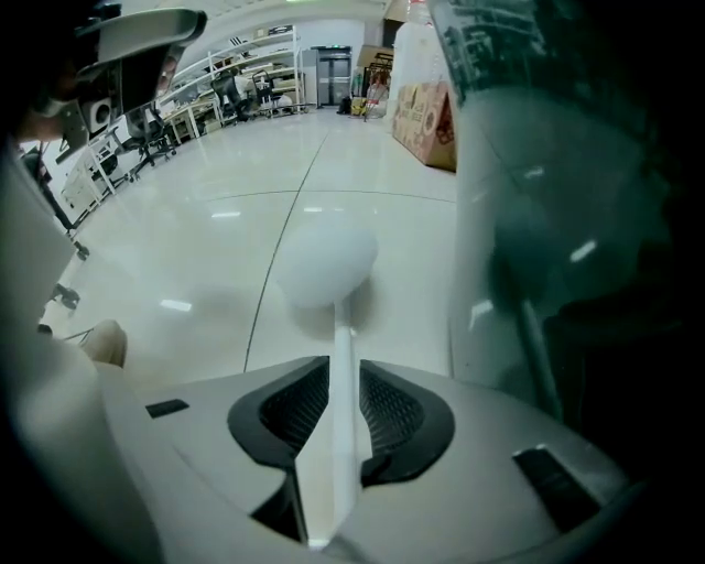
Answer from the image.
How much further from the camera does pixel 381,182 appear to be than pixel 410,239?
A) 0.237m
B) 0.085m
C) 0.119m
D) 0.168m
C)
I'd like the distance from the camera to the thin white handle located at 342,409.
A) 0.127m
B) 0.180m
A)
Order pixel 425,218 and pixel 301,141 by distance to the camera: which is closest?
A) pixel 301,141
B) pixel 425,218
B)
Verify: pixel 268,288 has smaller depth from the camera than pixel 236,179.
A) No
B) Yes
B)
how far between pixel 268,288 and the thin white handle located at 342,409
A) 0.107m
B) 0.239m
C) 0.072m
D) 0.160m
D)
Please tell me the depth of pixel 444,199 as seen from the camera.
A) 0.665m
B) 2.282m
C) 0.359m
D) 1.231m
C)
